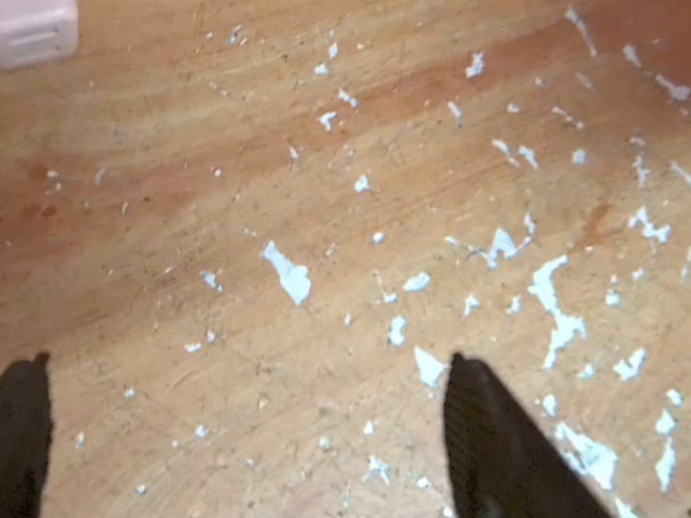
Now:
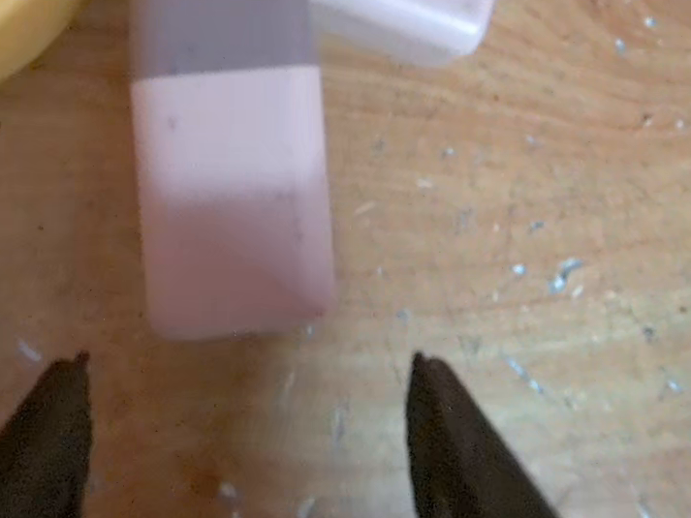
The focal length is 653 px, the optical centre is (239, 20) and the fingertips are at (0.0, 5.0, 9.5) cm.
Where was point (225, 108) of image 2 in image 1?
out of view
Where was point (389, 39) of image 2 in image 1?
out of view
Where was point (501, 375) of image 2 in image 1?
[204, 90]
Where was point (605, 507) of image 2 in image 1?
[268, 147]
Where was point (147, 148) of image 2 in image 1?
out of view
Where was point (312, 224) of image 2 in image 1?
out of view
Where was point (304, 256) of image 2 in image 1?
out of view
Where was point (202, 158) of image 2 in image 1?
out of view
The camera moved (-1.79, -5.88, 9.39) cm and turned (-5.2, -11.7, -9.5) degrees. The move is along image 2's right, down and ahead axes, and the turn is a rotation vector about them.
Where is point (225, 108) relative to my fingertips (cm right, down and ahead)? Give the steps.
Match in image 1: out of view, so can't triangulate
Estimated depth ≈ 8.7 cm
Right of the camera = (x - centre x) · depth / focal length = (225 - 239) · 8.7 / 653 = -0.2 cm
Down from the camera = (y - centre y) · depth / focal length = (108 - 20) · 8.7 / 653 = 1.2 cm
Offset = (right, down, depth) - fingertips = (-0.2, 1.2, 8.7) - (0.0, 5.0, 9.5) = (-0.2, -3.8, -0.8) cm
Would the fingertips close on that exact spot? no
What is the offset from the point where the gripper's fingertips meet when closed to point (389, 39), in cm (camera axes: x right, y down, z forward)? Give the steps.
Match in image 1: out of view, so can't triangulate
Estimated depth ≈ 11.8 cm
Right of the camera = (x - centre x) · depth / focal length = (389 - 239) · 11.8 / 653 = 2.7 cm
Down from the camera = (y - centre y) · depth / focal length = (39 - 20) · 11.8 / 653 = 0.3 cm
Offset = (right, down, depth) - fingertips = (2.7, 0.3, 11.8) - (0.0, 5.0, 9.5) = (2.7, -4.7, 2.3) cm
Would the fingertips close on that exact spot? no
